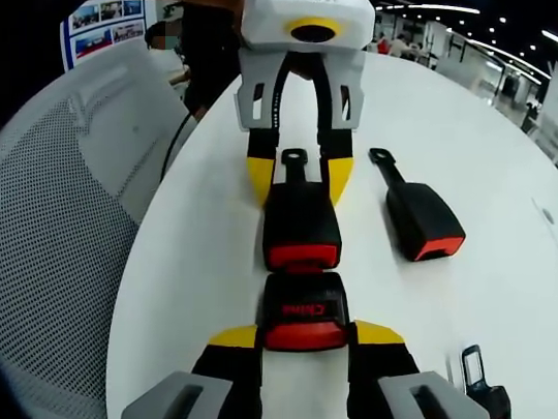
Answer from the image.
Prompt: I'm trying to tell which is farther from the camera, the surface at (205, 339) or the surface at (132, 130).
Response: the surface at (132, 130)

Prompt: From the camera's point of view, is the surface at (334, 239) more than 31 cm away? Write 1 for yes and 0 for no.
Response: 0

Prompt: Find the distance between the surface at (351, 265) and the camera.
Response: 15.2 cm

Prompt: Is it more than 20 cm from the camera to the surface at (461, 333)? Write 1 for yes and 0 for no.
Response: 0

Prompt: Based on this photo, what's the distance between the surface at (132, 130) and the surface at (461, 333)?
Response: 47.1 cm

Prompt: Along the viewing direction, how far away is the surface at (289, 262)?
Response: 13.8 cm

